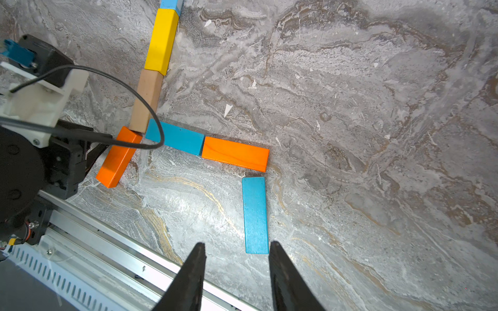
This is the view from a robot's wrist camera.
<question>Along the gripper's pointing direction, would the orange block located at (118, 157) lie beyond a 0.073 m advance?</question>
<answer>yep</answer>
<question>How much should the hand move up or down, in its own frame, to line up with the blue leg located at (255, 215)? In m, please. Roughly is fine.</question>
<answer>The TCP, moving up or down in the tool frame to center on the blue leg located at (255, 215), needs to go 0.08 m down.</answer>
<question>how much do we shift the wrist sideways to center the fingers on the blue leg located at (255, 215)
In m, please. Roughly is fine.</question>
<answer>0.02 m to the right, more or less.</answer>
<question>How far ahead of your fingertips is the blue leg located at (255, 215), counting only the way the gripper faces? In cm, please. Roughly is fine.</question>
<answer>Close to 11 cm.</answer>
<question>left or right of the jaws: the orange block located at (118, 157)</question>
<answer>My answer: left.</answer>
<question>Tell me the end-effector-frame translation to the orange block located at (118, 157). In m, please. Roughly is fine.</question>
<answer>It's 0.19 m to the left, 0.04 m down and 0.17 m forward.</answer>
